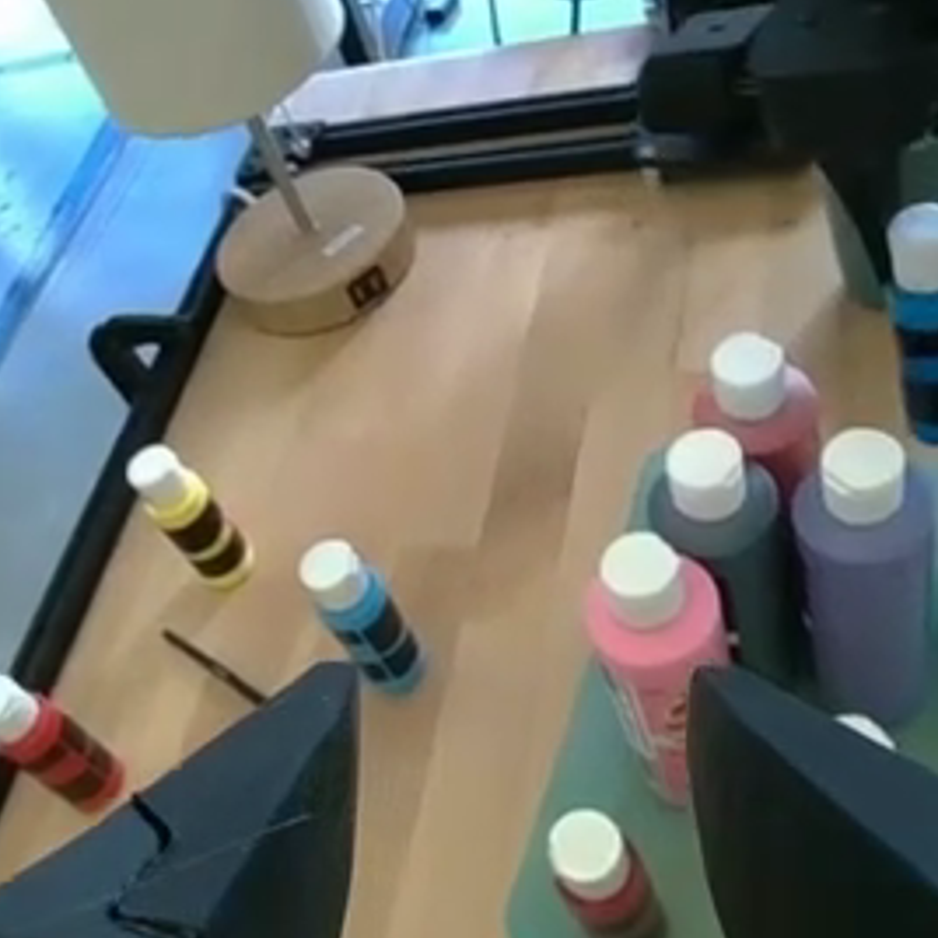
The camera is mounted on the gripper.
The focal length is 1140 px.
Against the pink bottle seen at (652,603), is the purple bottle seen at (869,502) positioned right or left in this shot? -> right
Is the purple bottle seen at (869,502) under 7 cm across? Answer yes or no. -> yes
